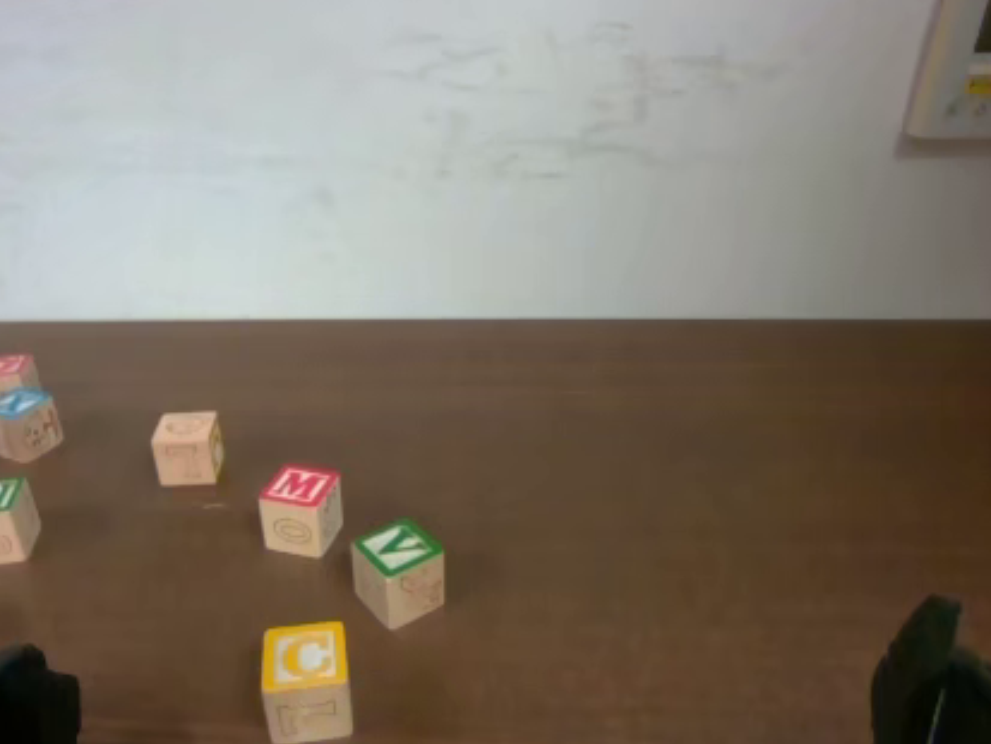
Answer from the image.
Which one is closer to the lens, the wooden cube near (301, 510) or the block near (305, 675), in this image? The block
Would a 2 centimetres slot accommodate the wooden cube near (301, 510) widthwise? No
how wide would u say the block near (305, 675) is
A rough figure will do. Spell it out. Three centimetres
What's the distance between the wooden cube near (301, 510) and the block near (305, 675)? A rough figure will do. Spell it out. Ten centimetres
